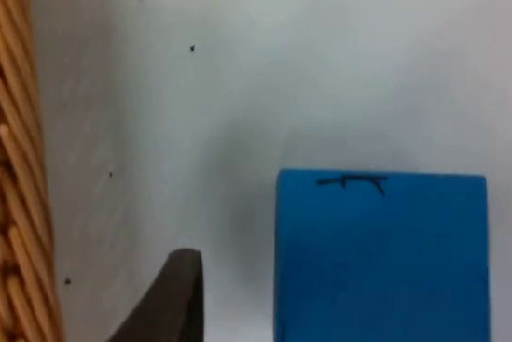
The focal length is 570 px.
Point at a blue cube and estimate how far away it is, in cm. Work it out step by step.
Position in the image: (380, 258)
Endpoints: (275, 255), (488, 255)
Apparent size = 488 − 275 = 213 px
Physical size ≈ 5.0 cm
Distance = focal length × physical size / apparent size = 570 × 5.0 / 213 = 13.4 cm
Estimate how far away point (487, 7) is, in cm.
19.7
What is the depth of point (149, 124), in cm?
19.8
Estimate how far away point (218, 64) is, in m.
0.200
